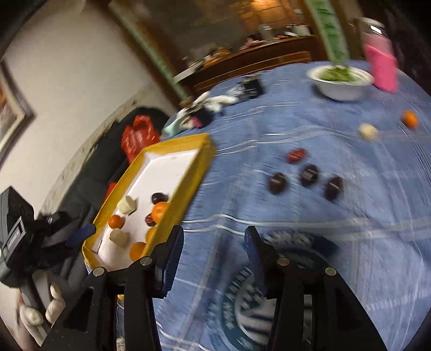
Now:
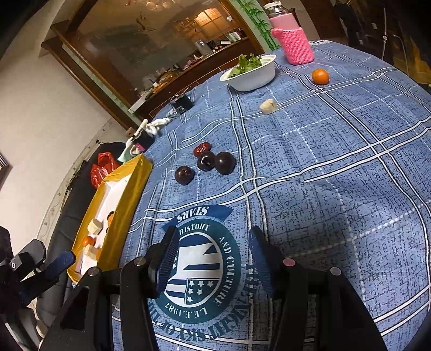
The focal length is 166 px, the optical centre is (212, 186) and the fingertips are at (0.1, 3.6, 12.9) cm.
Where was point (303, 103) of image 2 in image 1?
[398, 144]
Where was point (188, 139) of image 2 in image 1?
[274, 134]
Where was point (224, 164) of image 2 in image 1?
[336, 189]
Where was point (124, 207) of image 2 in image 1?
[180, 198]
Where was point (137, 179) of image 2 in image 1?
[199, 164]
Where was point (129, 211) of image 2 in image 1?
[185, 203]
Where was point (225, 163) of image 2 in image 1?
[337, 189]
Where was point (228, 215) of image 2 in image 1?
[336, 255]
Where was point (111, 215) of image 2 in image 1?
[159, 202]
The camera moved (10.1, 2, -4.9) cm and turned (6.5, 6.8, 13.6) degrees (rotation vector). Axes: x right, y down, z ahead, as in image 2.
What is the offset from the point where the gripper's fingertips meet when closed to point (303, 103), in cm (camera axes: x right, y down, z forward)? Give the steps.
Same point in image 1: (398, 144)
Lens distortion: too large to triangulate
Depth: about 20.6 cm
Right of the camera: about 14.2 cm
Down from the camera: about -13.0 cm
From the fingertips = (right, down, depth) - fingertips = (14.2, -13.0, 20.6) - (0.1, 3.6, 12.9) = (14.1, -16.6, 7.7) cm
Between the fingers? no
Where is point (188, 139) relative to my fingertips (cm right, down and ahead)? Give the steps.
Same point in image 1: (274, 134)
Lens distortion: too large to triangulate
Depth: about 32.2 cm
Right of the camera: about -4.9 cm
Down from the camera: about -9.4 cm
From the fingertips = (right, down, depth) - fingertips = (-4.9, -9.4, 32.2) - (0.1, 3.6, 12.9) = (-5.0, -13.0, 19.3) cm
Between the fingers? no
